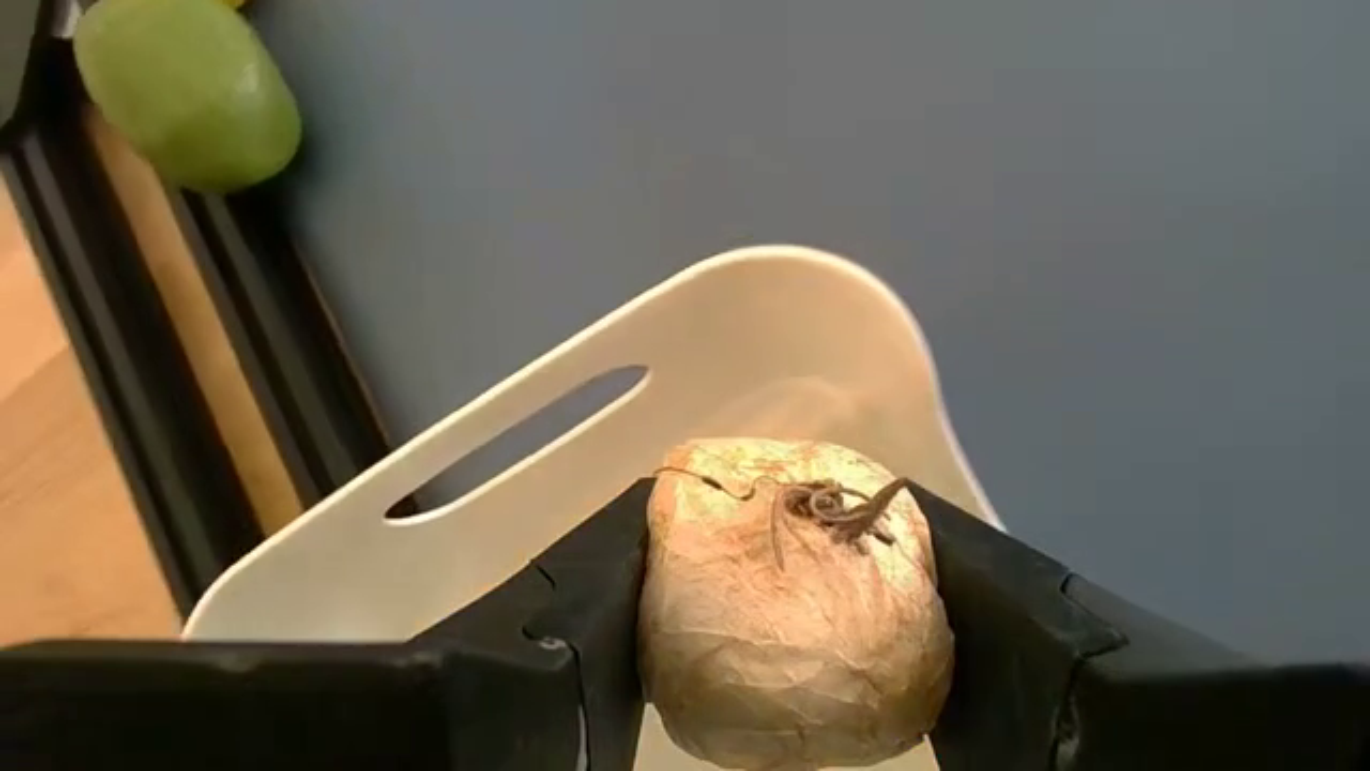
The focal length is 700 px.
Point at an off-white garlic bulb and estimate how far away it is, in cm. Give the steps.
Position in the image: (797, 652)
Opposite edges: (641, 605), (940, 605)
Size in the image = 940 - 641 = 299 px
Real size ~ 3.3 cm
Distance from the camera = focal length * real size / size in the image = 700 * 3.3 / 299 = 7.7 cm
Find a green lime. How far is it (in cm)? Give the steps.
Position in the image: (187, 88)
Opposite edges: (119, 130), (260, 41)
Size in the image = sqrt((260 - 119)**2 + (130 - 41)**2) = 167 px
Real size ~ 4.3 cm
Distance from the camera = focal length * real size / size in the image = 700 * 4.3 / 167 = 18.0 cm
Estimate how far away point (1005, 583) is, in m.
0.07
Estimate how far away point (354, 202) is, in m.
0.21
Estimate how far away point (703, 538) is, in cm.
8.0
